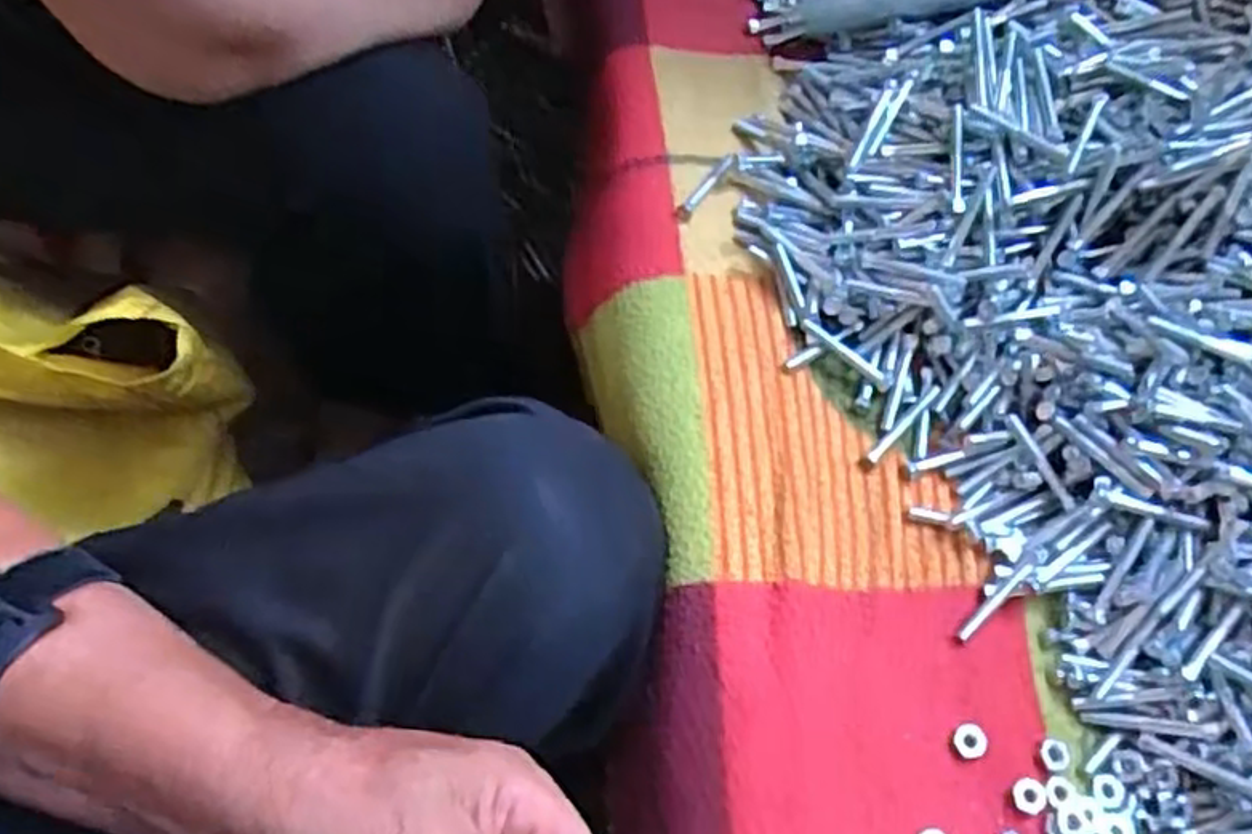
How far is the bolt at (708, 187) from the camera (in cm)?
56.6
